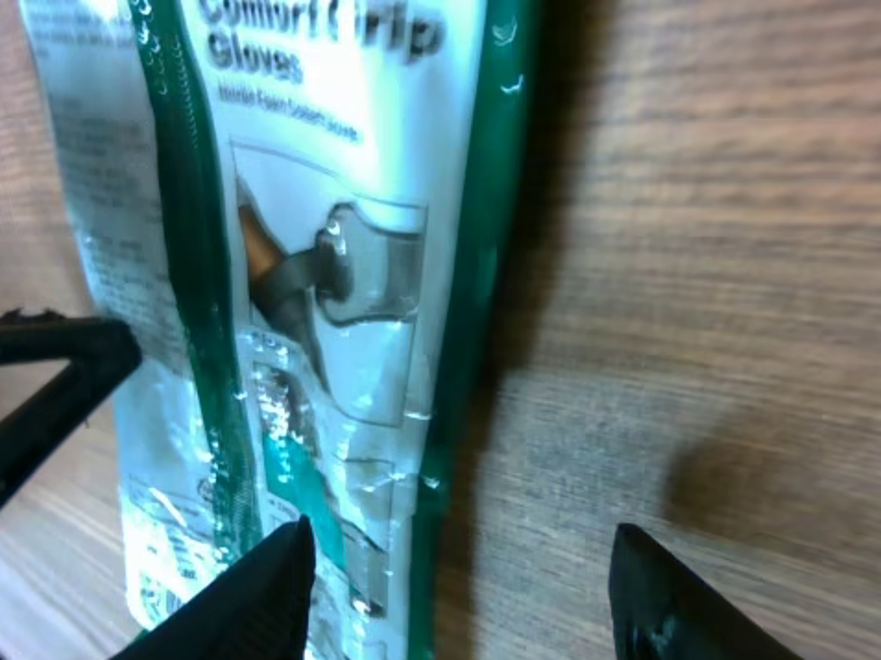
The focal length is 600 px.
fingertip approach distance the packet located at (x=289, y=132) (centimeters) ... 2.6
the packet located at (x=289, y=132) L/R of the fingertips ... left
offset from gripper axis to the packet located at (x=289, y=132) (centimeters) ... 2.7 to the left; 6.1 up
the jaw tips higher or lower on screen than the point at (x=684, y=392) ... lower
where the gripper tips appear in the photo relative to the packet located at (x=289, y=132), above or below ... below
